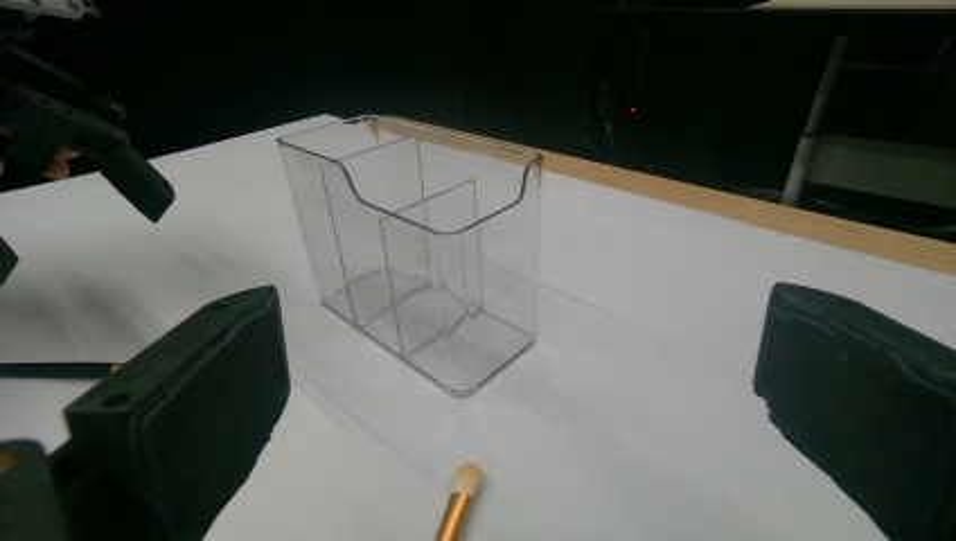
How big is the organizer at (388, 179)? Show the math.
Actual size ~ 12.9 cm
Edge pixels: (409, 122), (409, 366)
Size in pixels = 366 - 122 = 244 px
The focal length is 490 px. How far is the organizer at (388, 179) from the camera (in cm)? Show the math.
Distance from the camera = focal length * actual size / size in pixels = 490 * 12.9 / 244 = 25.9 cm
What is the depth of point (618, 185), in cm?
48.6
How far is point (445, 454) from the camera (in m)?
0.203
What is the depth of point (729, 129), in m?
1.593
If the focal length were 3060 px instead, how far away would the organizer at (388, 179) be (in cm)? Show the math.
Distance from the camera = focal length * actual size / size in pixels = 3060 * 12.9 / 244 = 161.8 cm
